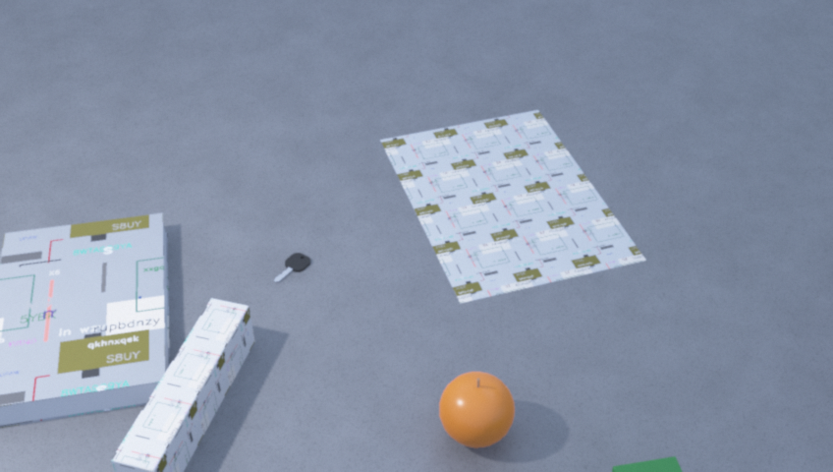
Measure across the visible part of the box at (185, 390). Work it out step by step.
Real size ≈ 6.0 cm
Edge pixels: (163, 377), (217, 410)
Size in pixels = sqrt((217 - 163)^2 + (410 - 377)^2) = 63 px
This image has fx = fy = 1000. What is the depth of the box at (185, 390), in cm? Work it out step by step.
Distance = focal length * real size / size in pixels = 1000 * 6.0 / 63 = 95.2 cm
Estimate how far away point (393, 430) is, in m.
0.902
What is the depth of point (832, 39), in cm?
140.7
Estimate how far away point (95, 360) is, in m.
0.928
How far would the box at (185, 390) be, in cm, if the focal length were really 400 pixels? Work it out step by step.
Distance = focal length * real size / size in pixels = 400 * 6.0 / 63 = 38.1 cm
